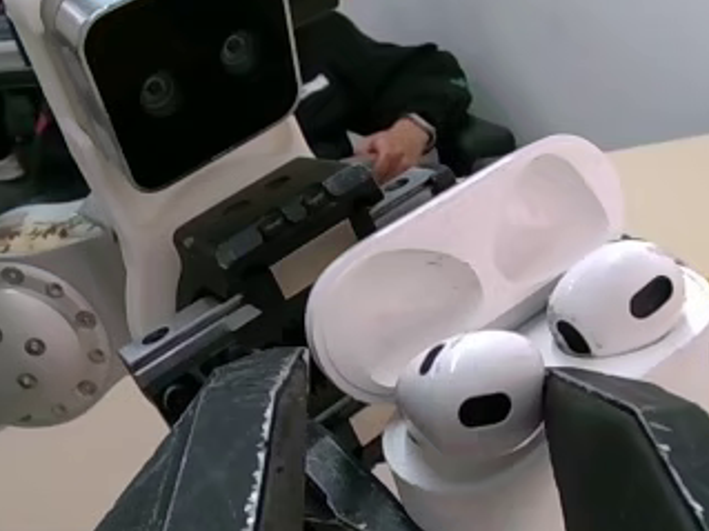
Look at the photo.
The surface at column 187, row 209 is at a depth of 18.3 cm.
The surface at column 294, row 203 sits 16.8 cm from the camera.
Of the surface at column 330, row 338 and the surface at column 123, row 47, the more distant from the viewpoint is the surface at column 123, row 47.
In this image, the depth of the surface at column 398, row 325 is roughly 11.6 cm.
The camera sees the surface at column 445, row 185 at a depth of 18.0 cm.
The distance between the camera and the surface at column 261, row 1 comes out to 16.2 cm.
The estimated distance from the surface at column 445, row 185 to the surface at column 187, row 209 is 5.3 cm.
